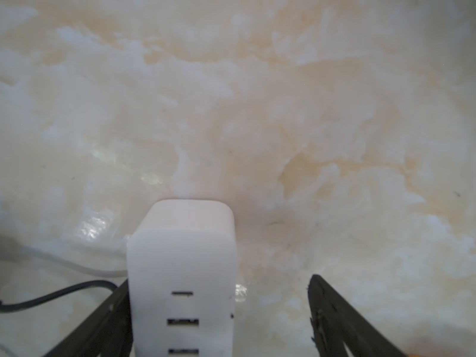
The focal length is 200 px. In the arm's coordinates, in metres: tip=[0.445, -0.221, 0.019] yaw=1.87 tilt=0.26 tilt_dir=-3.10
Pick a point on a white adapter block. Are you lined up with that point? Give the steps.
White adapter block: pixel (181, 244)
Spot straight below the gripper: (226, 287)
Error right in the image ≈ -0.016 m
Error up in the image ≈ 0.034 m
Image right, in the arm's axes = (cos(yaw), sin(yaw)) = (cos(1.87), sin(1.87)) = (-0.295, 0.956)
Image up, in the arm's axes = (-sin(yaw), cos(yaw)) = (-0.956, -0.295)
Move = error right × image right + error up × image up = -0.016 × (-0.295, 0.956) + 0.034 × (-0.956, -0.295) = (-0.028, -0.025) m
Target = tip + move = (0.445, -0.221) + (-0.028, -0.025) = (0.417, -0.246) m
Distance to move = √((-0.028)² + (-0.025)²) = 0.038 m
Lined up (within 0.02 m)? 0.038 ≥ 0.02, so no
